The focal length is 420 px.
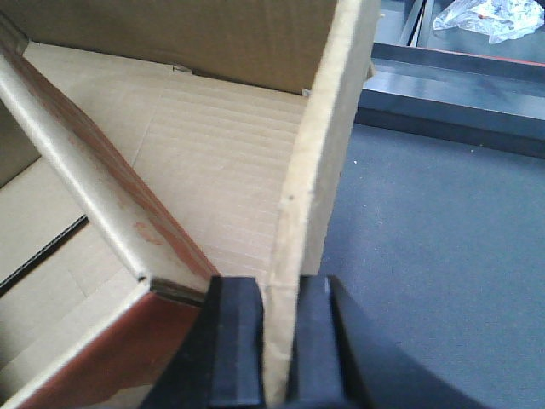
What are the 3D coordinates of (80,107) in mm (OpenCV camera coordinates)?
(-155, -67, 343)

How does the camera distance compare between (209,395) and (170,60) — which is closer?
(209,395)

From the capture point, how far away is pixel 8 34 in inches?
14.27

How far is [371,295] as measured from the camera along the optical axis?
56.1 cm

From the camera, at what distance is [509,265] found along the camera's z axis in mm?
595

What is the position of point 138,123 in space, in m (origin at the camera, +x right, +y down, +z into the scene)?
(-0.109, -0.055, 0.343)

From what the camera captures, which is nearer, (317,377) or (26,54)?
(317,377)

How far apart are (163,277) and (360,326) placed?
66mm

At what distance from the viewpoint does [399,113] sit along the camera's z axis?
620 millimetres

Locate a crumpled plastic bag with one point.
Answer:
(494,15)

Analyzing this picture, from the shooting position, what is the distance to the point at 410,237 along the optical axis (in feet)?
2.083

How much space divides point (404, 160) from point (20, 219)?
2.032ft

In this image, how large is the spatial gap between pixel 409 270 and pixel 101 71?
45.9 cm

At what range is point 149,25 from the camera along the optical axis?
30.7 centimetres

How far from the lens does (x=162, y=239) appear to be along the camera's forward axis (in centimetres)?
16.6

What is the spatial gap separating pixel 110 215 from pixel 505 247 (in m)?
0.624

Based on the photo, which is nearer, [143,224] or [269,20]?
[143,224]

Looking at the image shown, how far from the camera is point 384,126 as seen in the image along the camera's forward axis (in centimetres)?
80.9
